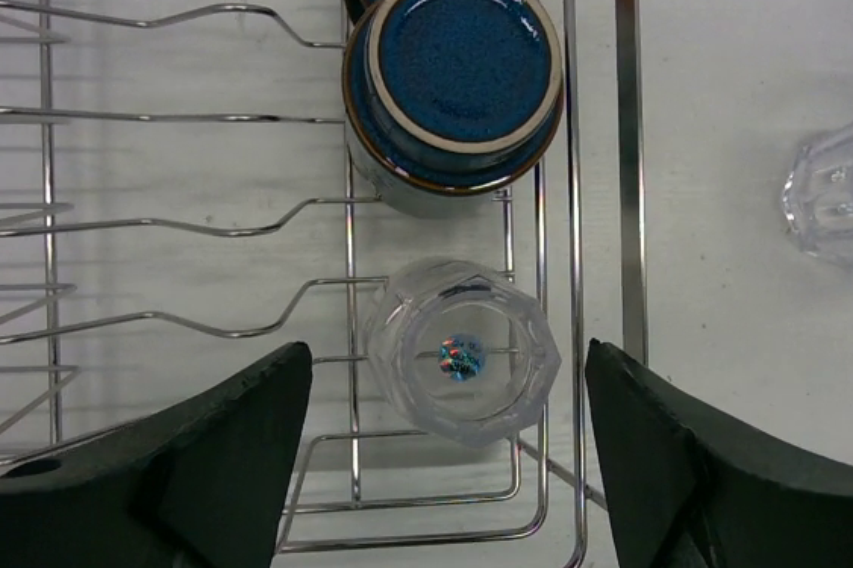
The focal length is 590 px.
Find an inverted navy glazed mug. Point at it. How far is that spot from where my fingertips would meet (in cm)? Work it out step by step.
Where the fingertips would meet: at (443, 388), depth ≈ 14.8 cm
Inverted navy glazed mug: at (452, 82), depth ≈ 14.8 cm
Ahead = object depth − fingertip depth = 14.8 − 14.8 = 0.0 cm
Right of the fingertips ≈ 0.2 cm
Down from the fingertips ≈ -7.7 cm
Distance = √(ahead² + right² + down²) = √(0.0² + 0.2² + (-7.7)²) = 7.7 cm
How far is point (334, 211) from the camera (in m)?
0.25
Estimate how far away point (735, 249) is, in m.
0.27
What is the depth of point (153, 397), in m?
0.24
